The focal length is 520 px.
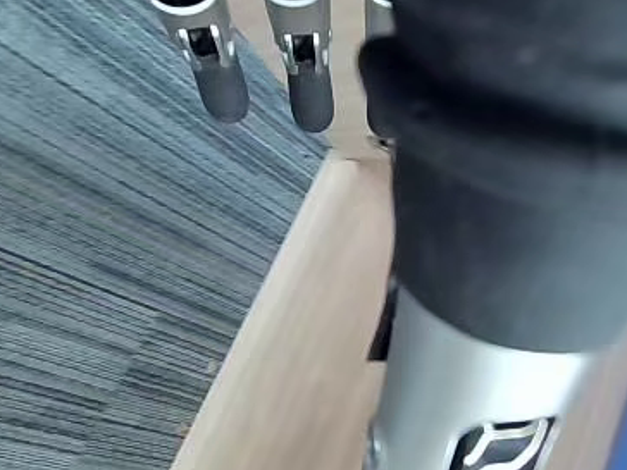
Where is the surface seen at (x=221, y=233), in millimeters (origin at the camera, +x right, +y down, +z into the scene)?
(-120, -3, 709)

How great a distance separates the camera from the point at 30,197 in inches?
22.98

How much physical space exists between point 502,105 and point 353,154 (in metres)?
0.714

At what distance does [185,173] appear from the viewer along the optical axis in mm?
674

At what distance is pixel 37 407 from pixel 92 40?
1.326ft

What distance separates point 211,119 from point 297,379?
0.367 metres

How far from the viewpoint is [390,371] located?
6.4 cm

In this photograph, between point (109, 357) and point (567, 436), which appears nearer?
point (567, 436)

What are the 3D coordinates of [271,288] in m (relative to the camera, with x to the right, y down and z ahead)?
(-0.056, 0.074, 0.731)

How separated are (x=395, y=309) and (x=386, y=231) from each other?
737 mm

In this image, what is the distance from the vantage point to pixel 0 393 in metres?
0.589

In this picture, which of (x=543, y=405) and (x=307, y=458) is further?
(x=307, y=458)

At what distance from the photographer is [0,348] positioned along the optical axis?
0.586 meters

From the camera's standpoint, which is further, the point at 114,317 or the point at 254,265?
the point at 254,265

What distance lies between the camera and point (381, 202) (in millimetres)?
781

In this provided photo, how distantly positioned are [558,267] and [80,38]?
0.646 m

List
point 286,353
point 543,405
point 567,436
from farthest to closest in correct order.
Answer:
point 286,353 > point 567,436 > point 543,405

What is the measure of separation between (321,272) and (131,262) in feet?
0.796

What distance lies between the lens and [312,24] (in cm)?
15.5

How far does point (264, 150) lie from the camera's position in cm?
73.1

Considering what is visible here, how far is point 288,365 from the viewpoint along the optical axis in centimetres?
72.2

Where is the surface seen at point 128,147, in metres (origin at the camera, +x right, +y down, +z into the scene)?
(-0.212, -0.102, 0.632)

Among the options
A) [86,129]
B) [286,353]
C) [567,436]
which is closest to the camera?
[567,436]
